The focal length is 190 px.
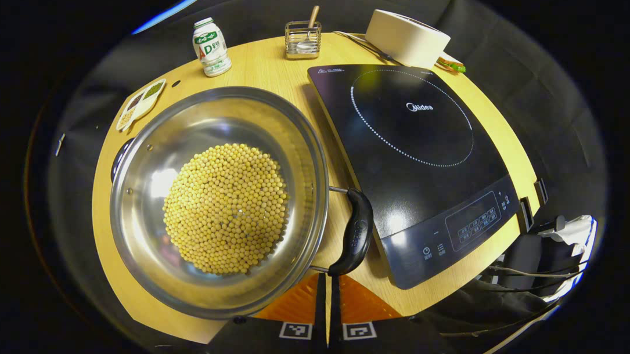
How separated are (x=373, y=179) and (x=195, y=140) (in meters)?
0.236

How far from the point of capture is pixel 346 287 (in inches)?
4.02

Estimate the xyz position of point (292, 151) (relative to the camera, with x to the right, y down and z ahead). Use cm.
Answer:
(-2.5, -3.1, 19.9)

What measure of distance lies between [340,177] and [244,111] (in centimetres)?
15.2

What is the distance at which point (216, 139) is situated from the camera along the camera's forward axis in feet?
0.730

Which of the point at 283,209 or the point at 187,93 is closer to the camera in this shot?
the point at 283,209

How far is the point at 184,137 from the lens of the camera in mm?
210

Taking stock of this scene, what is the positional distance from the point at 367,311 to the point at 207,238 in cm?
19.1

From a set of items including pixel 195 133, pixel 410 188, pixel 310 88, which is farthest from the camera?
pixel 310 88

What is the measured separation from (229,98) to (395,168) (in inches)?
8.49

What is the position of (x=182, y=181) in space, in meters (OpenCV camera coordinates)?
(-0.179, 0.003, 0.205)

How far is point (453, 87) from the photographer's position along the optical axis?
0.329 meters

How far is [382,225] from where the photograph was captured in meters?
0.160

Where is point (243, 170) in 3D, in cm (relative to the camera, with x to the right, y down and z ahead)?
(-8.7, -0.9, 21.4)

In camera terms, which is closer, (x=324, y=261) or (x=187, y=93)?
(x=324, y=261)

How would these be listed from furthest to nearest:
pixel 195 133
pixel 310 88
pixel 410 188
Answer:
1. pixel 310 88
2. pixel 195 133
3. pixel 410 188

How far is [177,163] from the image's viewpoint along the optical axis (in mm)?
210

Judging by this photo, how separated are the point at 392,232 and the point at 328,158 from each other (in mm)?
129

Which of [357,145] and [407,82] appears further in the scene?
[407,82]

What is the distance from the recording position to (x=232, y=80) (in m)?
0.316

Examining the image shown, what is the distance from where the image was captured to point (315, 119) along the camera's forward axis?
26.3 cm

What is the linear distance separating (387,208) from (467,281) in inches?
8.54

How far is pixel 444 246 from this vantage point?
5.86 inches
